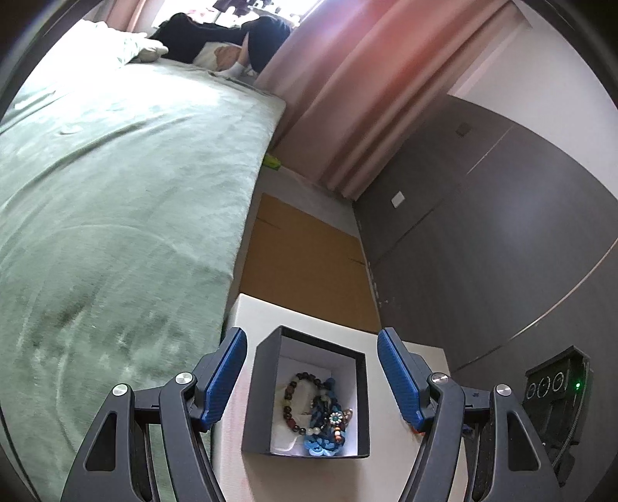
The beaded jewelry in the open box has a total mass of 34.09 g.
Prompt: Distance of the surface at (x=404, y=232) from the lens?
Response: The surface at (x=404, y=232) lies at roughly 1.157 m from the camera.

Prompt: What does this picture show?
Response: It shows a gripper with two blue-padded fingers over an open box of beaded jewelry, next to a bed with a pale green cover.

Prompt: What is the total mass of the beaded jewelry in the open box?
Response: 34.09 g

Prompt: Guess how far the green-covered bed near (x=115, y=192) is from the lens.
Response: From the viewpoint of this photo, the green-covered bed near (x=115, y=192) is 0.230 m away.

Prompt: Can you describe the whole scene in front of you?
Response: You are in a bedroom, with a bed under a pale green cover on the left and dark grey panels on the right. Pinkish curtains hang by a bright window at the back, where some dark clothing or fabric can be seen. In front, an open box holding beaded jewelry sits on a white surface between your two gripper fingers.

